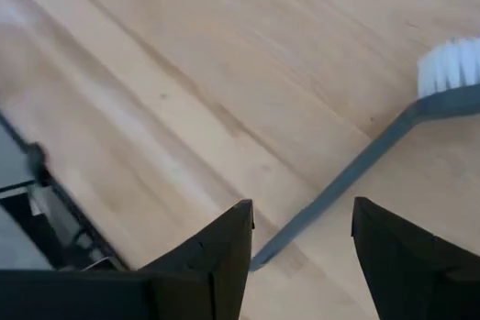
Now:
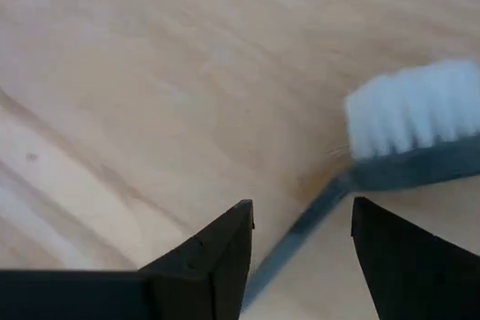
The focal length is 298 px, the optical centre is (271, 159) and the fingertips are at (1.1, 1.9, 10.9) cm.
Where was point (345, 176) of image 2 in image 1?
[411, 110]
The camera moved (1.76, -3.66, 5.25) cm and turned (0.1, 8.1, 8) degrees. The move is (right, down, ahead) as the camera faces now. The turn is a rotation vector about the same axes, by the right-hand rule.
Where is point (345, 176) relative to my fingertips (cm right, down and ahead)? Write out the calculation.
Same point in image 1: (411, 110)
Lens distortion: small
Without the rotation = (411, 110) rotated by (-0.1, -8.1, -8) degrees = (355, 98)
Disparity in y = 98 − 176 = -78 px
Pixels from centre = 98 − 159 = -61 px
Depth = (focal length × move down − pixels from centre × move ahead) / disparity = (298 × (-3.66) − (-61) × 5.25) / (-78) = (-1090.68 − (-320.25)) / (-78) = -770.43 / (-78) = 9.9 cm
Right of the camera = (x − centre x) × depth / focal length = (345 − 271) × 9.9 / 298 = 2.5 cm
Down from the camera = (y − centre y) × depth / focal length = (176 − 159) × 9.9 / 298 = 0.6 cm
From the fingertips = (right, down, depth) − fingertips = (2.5, 0.6, 9.9) − (1.1, 1.9, 10.9) = (1.4, -1.3, -1.0) cm
Between the fingers? maybe
